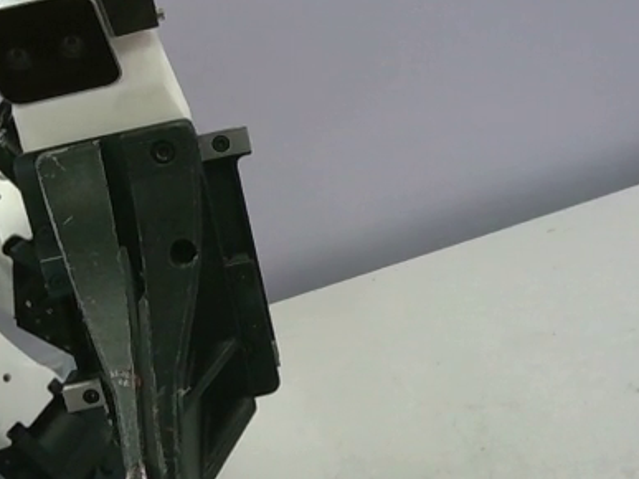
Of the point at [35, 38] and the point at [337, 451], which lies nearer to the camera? point at [35, 38]
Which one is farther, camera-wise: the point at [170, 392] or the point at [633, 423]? point at [633, 423]
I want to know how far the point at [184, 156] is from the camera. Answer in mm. 190
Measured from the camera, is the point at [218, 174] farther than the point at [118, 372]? Yes.
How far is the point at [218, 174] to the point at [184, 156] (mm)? 29
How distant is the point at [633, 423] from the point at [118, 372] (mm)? 498
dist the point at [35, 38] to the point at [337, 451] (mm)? 470
